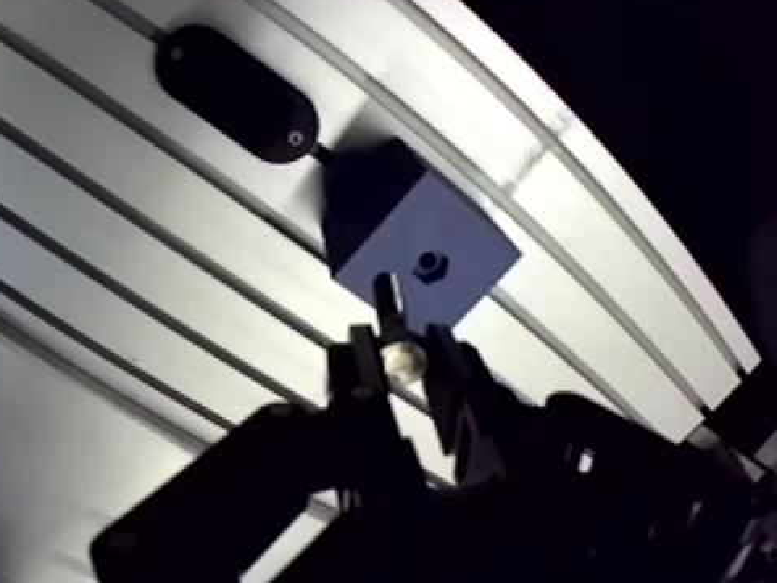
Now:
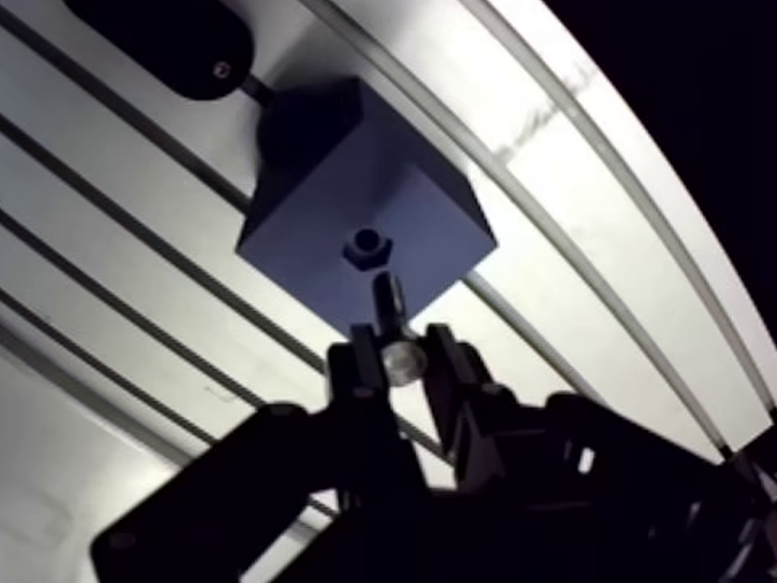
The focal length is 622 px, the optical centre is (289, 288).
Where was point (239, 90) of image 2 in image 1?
[307, 154]
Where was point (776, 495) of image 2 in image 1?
[757, 475]
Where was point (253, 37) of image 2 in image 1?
[319, 112]
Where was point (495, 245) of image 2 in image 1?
[515, 261]
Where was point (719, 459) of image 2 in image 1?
[699, 421]
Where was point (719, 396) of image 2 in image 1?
[692, 363]
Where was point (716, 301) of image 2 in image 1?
[680, 285]
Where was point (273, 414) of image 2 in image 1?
on the gripper
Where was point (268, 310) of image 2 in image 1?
[329, 330]
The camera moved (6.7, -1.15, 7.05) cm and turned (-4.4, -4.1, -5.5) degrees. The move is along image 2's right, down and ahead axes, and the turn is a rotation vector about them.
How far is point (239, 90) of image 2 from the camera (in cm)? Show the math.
In image 1: (307, 154)
Lens distortion: small
With the camera's turn undone = (307, 154) rotated by (4.4, 4.1, 5.5) degrees = (368, 107)
Disparity in x = 368 − 239 = 129 px
Pixels from centre = 368 − 289 = 79 px
Depth = (focal length × move right − pixels from centre × move ahead) / disparity = (622 × 6.7 − 79 × 7.05) / 129 = (4167.4 − 556.95) / 129 = 3610.45 / 129 = 28.0 cm
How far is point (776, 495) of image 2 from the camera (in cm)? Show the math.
In image 1: (757, 475)
Lens distortion: too large to triangulate
Depth ≈ 182.4 cm
